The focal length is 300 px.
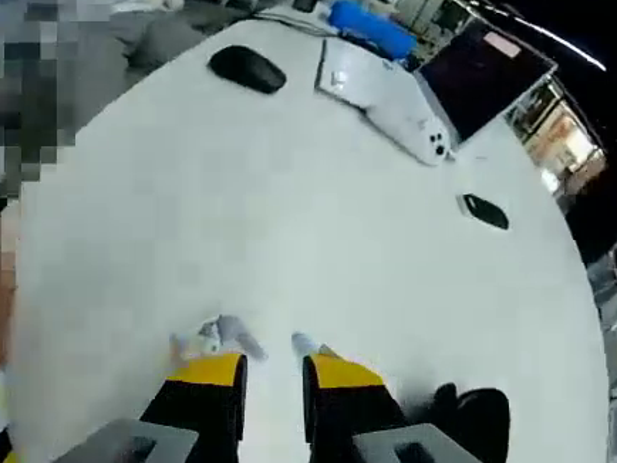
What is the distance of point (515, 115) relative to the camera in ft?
14.474

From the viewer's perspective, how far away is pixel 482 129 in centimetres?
39.3

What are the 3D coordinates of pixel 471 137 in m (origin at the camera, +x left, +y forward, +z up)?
(-0.261, 0.408, 0.144)

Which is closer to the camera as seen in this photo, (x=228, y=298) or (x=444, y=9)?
(x=228, y=298)

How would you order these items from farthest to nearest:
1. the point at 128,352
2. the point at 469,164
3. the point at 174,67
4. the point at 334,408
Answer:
the point at 469,164 > the point at 174,67 > the point at 128,352 > the point at 334,408

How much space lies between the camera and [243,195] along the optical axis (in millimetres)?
233

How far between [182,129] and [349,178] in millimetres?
171

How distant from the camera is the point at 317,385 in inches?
3.43

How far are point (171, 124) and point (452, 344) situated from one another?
32.9cm

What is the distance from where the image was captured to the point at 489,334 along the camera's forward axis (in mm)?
270

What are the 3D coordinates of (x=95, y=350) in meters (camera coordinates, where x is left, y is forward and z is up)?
(0.114, 0.125, -0.068)

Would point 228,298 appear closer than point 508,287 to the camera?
Yes

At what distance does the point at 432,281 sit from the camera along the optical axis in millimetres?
271

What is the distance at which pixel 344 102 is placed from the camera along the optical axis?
410mm

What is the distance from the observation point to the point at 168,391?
0.070 meters

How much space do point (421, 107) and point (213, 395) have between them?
1.855 feet

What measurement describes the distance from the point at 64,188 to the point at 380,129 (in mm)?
386

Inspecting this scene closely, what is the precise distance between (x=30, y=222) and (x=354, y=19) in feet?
3.132

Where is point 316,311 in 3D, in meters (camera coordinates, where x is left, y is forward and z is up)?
(-0.006, 0.202, -0.056)

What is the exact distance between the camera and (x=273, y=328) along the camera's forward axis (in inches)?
7.17

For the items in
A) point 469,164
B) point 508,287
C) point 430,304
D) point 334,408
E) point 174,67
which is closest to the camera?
point 334,408

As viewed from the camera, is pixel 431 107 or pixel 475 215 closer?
pixel 475 215

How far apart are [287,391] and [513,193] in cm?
64.4
